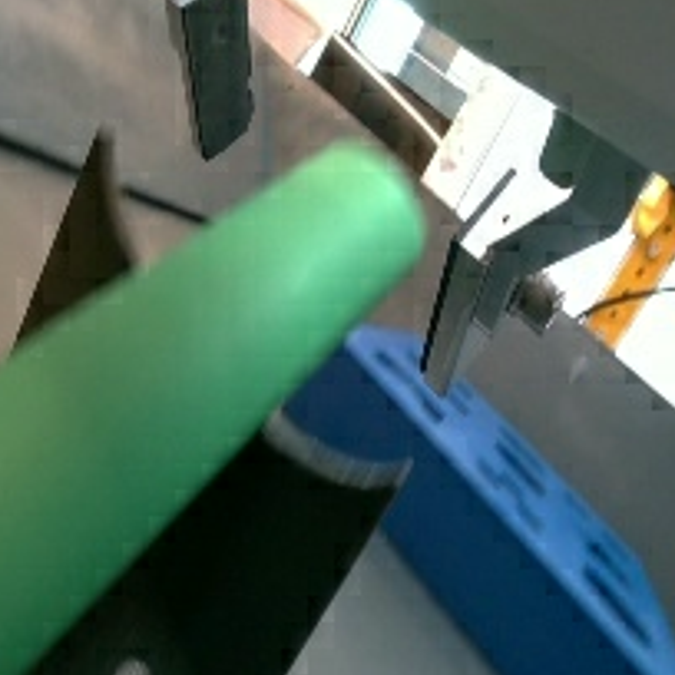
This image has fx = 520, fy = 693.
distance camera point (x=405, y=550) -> Approximately 280 mm
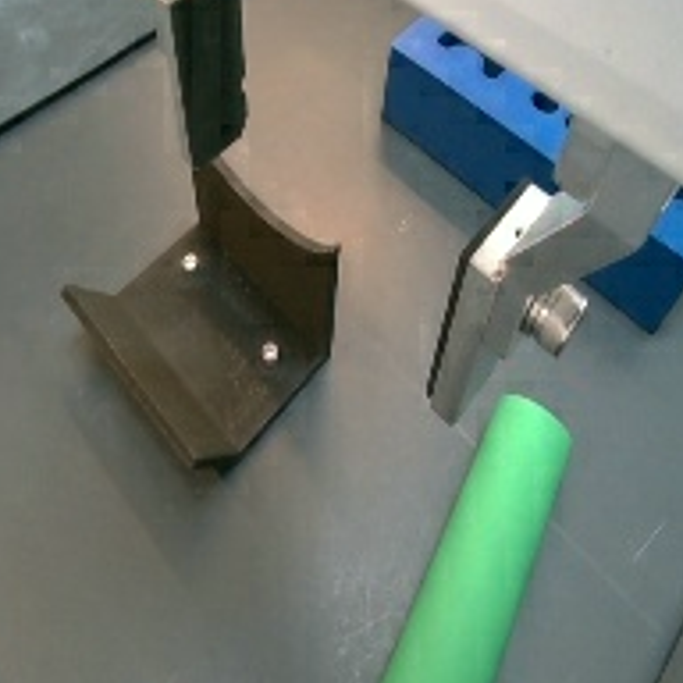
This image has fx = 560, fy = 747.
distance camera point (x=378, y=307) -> Approximately 366 mm
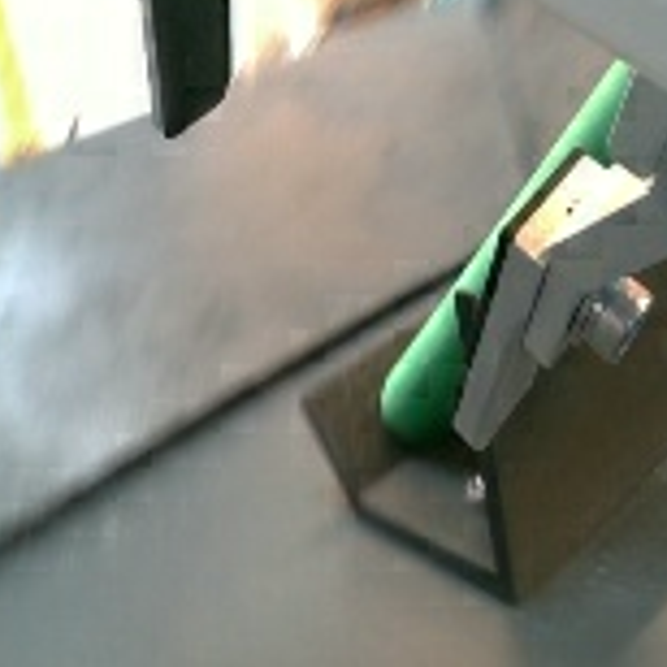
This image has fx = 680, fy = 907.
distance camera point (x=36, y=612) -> Approximately 277 mm
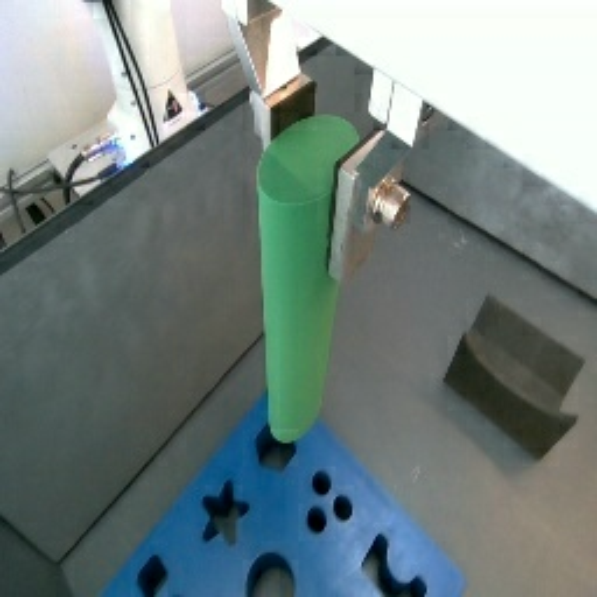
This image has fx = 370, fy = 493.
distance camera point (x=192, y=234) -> Approximately 449 mm
